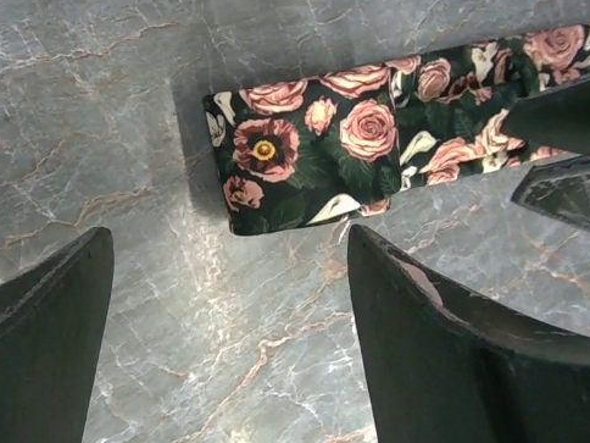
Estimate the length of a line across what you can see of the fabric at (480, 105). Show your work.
Physical span: about 6.2 cm
Opposite edges: (469, 45), (493, 169)
Span in the image = sqrt((493 - 469)^2 + (169 - 45)^2) = 126 px
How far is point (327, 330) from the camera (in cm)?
24.4
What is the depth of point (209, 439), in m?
0.227
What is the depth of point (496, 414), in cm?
6.4
